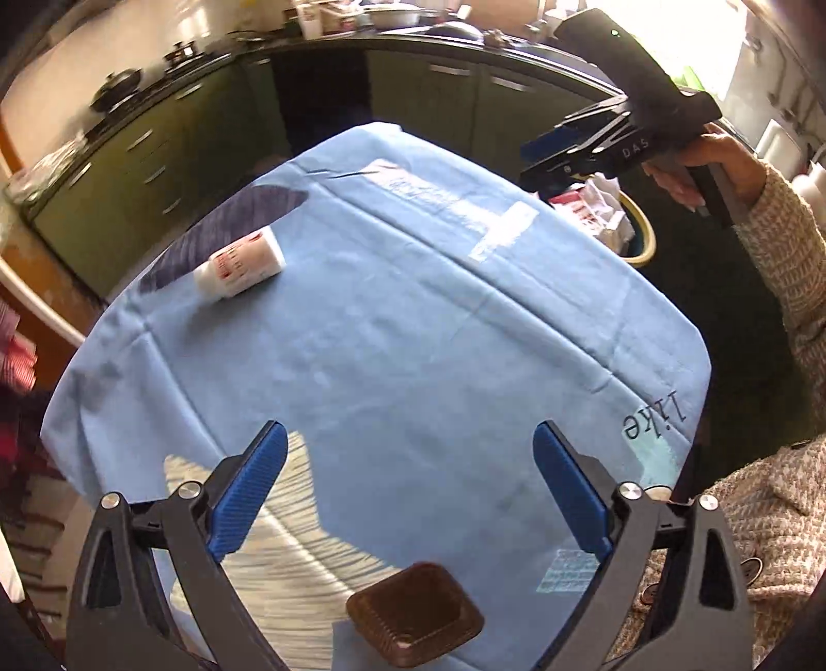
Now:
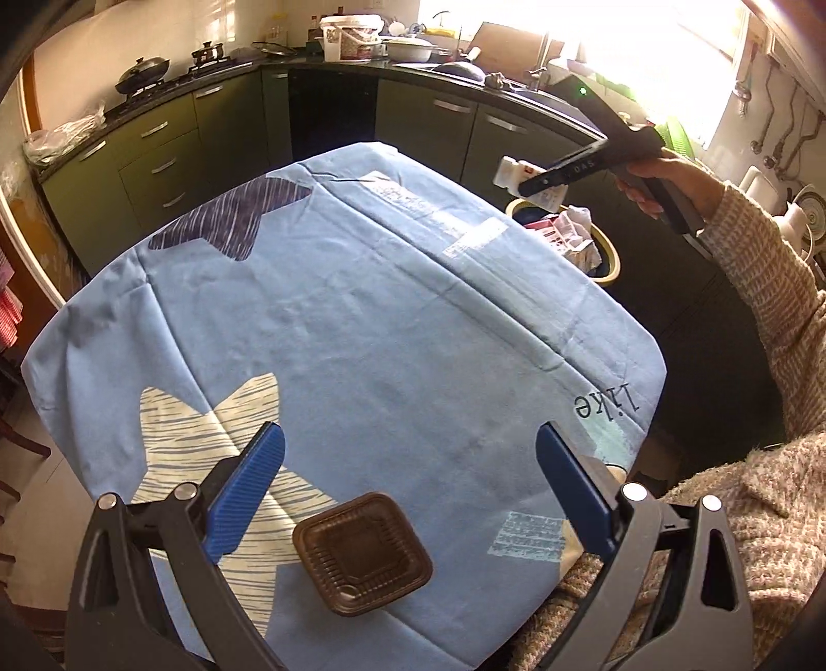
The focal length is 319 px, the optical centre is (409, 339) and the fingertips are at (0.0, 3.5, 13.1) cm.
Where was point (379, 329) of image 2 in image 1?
[409, 366]
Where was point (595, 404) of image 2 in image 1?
[644, 421]
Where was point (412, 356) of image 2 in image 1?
[450, 396]
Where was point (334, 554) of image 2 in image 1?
[388, 611]
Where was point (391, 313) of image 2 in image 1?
[420, 343]
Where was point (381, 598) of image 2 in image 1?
[437, 652]
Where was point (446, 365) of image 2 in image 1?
[488, 402]
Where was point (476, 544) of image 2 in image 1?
[526, 586]
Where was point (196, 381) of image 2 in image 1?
[217, 446]
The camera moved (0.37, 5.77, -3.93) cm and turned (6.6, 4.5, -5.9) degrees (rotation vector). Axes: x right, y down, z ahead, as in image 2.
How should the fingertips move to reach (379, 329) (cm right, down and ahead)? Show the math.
Match in image 1: (409, 366)
Lens distortion: small
With the camera's turn undone = (409, 366) rotated by (-6.6, -4.5, 5.9) degrees = (379, 402)
Parallax in y = 402 - 329 = 73 px
Pixels from centre = 402 - 339 = 63 px
Depth = (focal length × move down - pixels from centre × move ahead) / parallax = (319 × 5.77 - 63 × (-3.93)) / 73 = (1840.63 - (-247.59)) / 73 = 2088.22 / 73 = 28.6 cm
Right of the camera = (x - centre x) × depth / focal length = (379 - 409) × 28.6 / 319 = -2.7 cm
Down from the camera = (y - centre y) × depth / focal length = (329 - 339) × 28.6 / 319 = -0.9 cm
From the fingertips = (right, down, depth) - fingertips = (-2.7, -0.9, 28.6) - (0.0, 3.5, 13.1) = (-2.7, -4.4, 15.5) cm
Is that point where the fingertips would close? no
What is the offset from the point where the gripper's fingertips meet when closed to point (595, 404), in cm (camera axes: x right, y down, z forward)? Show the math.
Match in image 1: (644, 421)
Lens distortion: too large to triangulate
Estimated depth ≈ 26.4 cm
Right of the camera ≈ 17.9 cm
Down from the camera ≈ 6.2 cm
From the fingertips = (right, down, depth) - fingertips = (17.9, 6.2, 26.4) - (0.0, 3.5, 13.1) = (17.9, 2.7, 13.3) cm
Is that point where the fingertips would close? no
